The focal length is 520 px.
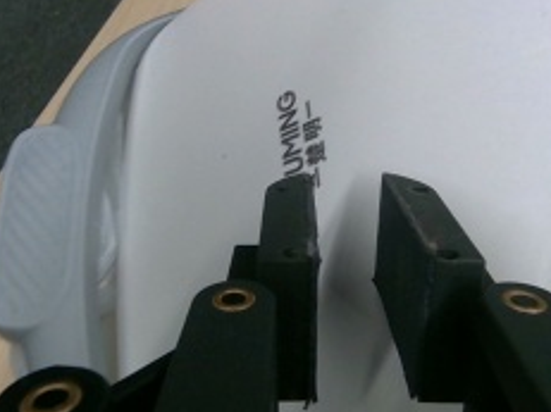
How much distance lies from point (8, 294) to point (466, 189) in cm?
12.8

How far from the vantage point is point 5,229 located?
16.0cm

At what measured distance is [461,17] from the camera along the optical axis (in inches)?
5.35

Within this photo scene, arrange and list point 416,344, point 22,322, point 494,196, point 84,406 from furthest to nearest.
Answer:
point 22,322 > point 494,196 > point 416,344 > point 84,406

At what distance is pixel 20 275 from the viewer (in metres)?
0.155

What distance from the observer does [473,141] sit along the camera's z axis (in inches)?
4.56

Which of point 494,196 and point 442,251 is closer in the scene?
point 442,251

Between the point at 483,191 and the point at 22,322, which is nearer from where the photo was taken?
the point at 483,191

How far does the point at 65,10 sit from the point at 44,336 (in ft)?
4.935

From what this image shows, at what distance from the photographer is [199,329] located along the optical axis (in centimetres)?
6.6

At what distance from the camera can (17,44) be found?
139.4cm

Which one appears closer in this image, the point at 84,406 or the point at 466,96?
the point at 84,406

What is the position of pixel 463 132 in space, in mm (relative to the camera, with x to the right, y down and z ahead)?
(44, -17, 119)

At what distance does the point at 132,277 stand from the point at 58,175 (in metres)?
0.041

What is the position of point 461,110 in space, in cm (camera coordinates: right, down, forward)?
(4.5, -2.3, 12.2)

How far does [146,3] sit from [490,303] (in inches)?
21.53

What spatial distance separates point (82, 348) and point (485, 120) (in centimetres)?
12.1

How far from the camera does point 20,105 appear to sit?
1.312m

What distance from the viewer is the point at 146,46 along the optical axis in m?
0.196

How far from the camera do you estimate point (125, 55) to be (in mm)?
189

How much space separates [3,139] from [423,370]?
1.386 m

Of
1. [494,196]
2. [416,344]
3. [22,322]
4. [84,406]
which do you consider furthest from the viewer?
[22,322]

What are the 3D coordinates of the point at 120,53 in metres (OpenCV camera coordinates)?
(-0.056, -0.056, 0.189)
